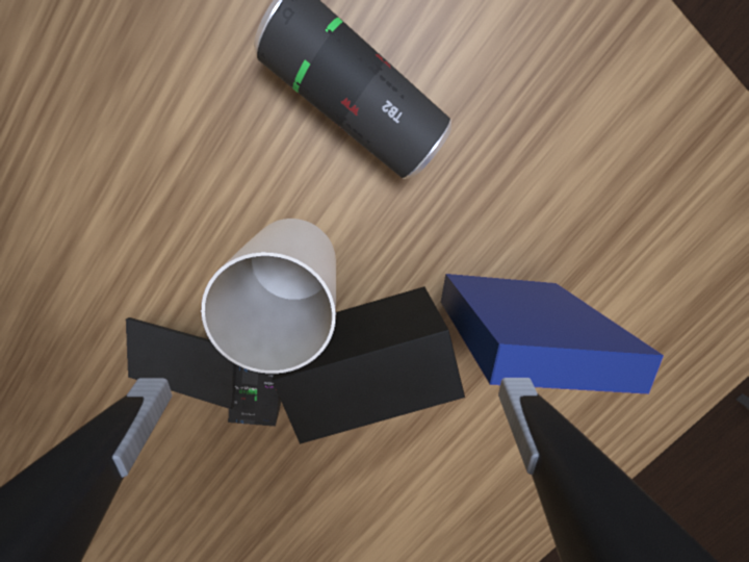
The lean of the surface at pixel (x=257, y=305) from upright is 1 degree.
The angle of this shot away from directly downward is 19 degrees.
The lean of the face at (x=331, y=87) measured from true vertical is 64 degrees.
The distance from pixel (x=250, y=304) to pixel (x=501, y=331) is 7.1in.
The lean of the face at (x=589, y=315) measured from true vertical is 0 degrees.
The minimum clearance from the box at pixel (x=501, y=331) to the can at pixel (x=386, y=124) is 3.6in.
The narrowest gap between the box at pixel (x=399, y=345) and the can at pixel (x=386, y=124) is 3.8in.
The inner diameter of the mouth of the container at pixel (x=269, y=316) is 2.8in.
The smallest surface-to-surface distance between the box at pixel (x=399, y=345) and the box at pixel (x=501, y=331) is 0.4in.
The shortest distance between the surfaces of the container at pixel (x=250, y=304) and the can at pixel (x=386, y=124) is 2.8in.
